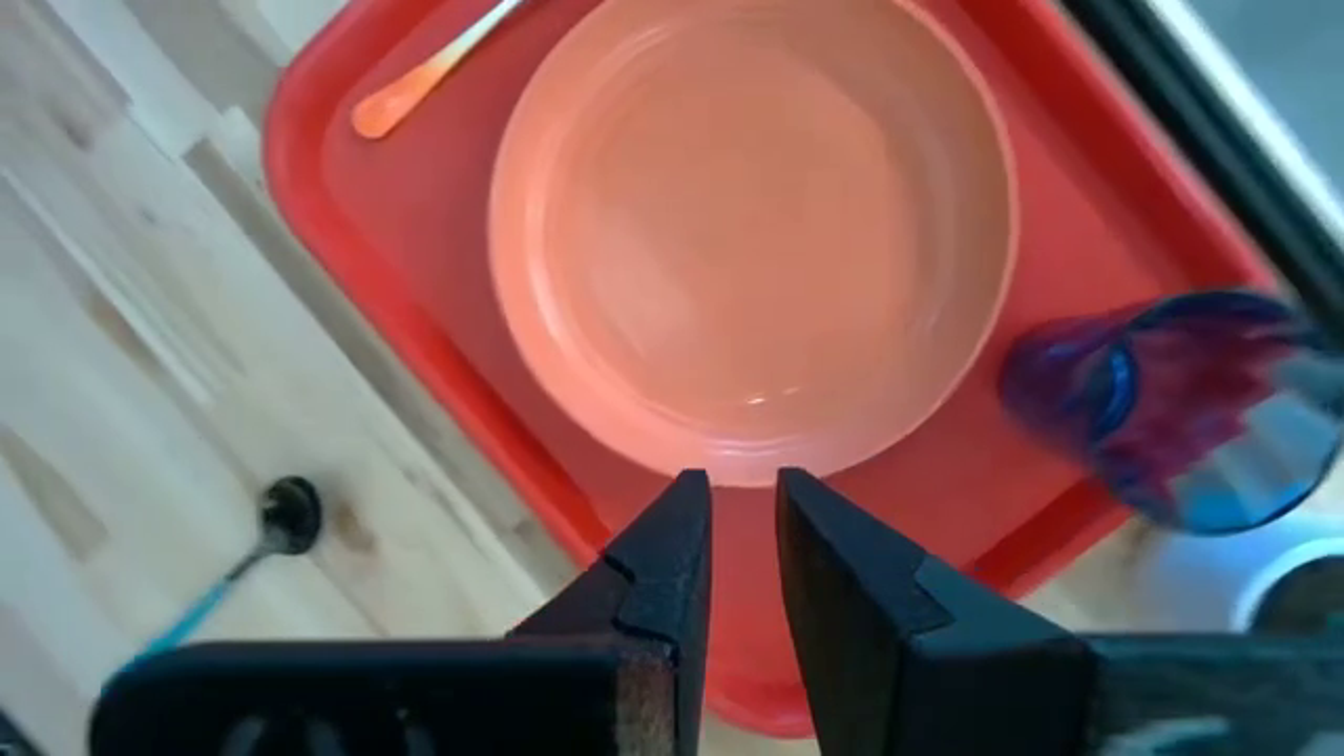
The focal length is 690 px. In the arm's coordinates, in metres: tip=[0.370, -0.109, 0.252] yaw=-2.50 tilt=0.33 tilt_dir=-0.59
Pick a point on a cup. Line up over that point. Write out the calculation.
Cup: at (1166, 400)
Where the gripper would land: (759, 389)
Offset right in the image ≈ 0.198 m
Offset up in the image ≈ -0.002 m
Image right, in the arm's axes = (cos(yaw), sin(yaw)) = (cos(-2.50), sin(-2.50)) = (-0.801, -0.598)
Image up, in the arm's axes = (-sin(yaw), cos(yaw)) = (0.598, -0.801)
Move = offset right * image right + offset up * image up = 0.198 * (-0.801, -0.598) + (-0.002) * (0.598, -0.801) = (-0.160, -0.117) m
Target = tip + move = (0.370, -0.109) + (-0.160, -0.117) = (0.210, -0.226) m
Length of the move = sqrt((-0.160)^2 + (-0.117)^2) = 0.198 m
Lined up before moving (within 0.02 m)? 0.198 >= 0.02, so no
